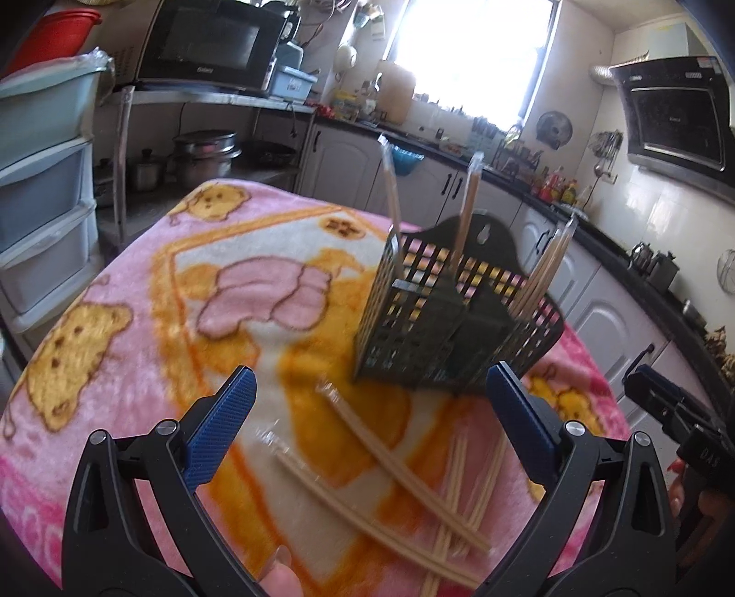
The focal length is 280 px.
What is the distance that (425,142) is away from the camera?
1.65 meters

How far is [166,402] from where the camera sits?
165 millimetres

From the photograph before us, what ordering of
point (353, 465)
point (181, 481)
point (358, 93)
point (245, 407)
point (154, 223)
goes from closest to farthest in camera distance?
point (181, 481) < point (245, 407) < point (353, 465) < point (154, 223) < point (358, 93)

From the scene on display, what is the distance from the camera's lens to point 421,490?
0.17 m

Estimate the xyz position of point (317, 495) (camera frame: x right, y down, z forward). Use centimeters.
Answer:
(-3.3, 13.6, 15.3)

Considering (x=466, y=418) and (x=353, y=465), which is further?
(x=466, y=418)

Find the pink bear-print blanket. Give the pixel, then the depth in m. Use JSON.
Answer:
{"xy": [138, 294], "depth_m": 0.234}

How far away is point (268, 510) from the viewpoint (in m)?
0.13

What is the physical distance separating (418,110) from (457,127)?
301 mm

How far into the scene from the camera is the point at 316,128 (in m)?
1.36

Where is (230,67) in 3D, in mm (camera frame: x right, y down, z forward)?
(-359, -597, 503)

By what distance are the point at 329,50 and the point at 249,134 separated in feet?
2.50

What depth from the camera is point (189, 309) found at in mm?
247

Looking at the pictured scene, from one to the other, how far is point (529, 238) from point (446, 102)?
47.67 inches

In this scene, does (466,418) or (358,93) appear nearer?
(466,418)

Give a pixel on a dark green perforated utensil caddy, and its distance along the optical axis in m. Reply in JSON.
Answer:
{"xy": [455, 317], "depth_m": 0.209}

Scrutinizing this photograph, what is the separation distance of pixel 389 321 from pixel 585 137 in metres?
2.37

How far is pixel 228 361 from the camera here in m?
0.22

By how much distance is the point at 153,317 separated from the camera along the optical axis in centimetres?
22.1
